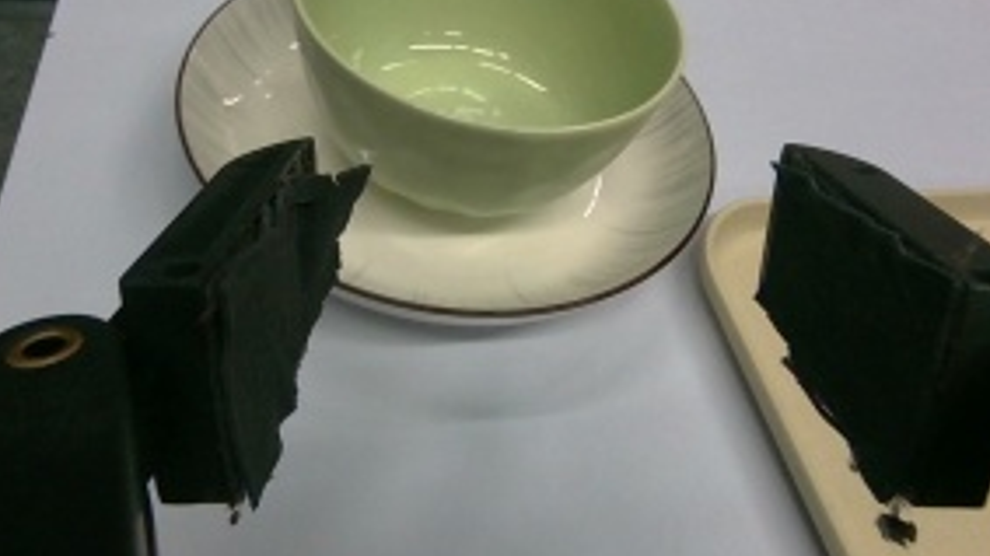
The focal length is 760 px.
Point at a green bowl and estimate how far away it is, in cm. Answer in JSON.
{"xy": [488, 29], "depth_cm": 29.0}
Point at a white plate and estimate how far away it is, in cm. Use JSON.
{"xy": [435, 267], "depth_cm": 23.8}
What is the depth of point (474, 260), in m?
0.242
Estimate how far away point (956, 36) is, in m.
0.418
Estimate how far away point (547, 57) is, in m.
0.288
